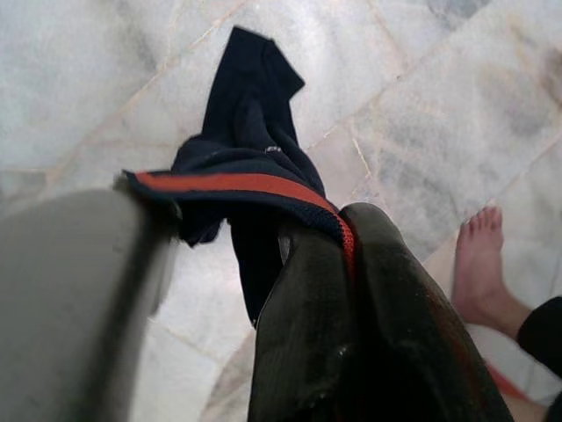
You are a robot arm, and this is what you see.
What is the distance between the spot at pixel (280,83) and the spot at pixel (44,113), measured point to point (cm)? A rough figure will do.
Looks like 36 centimetres.
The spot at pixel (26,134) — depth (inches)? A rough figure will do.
20 inches, roughly.
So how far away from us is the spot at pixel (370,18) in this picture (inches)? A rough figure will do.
24 inches or so.
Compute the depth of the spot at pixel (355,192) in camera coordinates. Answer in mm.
Roughly 666 millimetres.
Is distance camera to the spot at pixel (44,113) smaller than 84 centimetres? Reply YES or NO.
YES.
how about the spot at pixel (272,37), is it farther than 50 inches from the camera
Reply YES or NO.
NO.
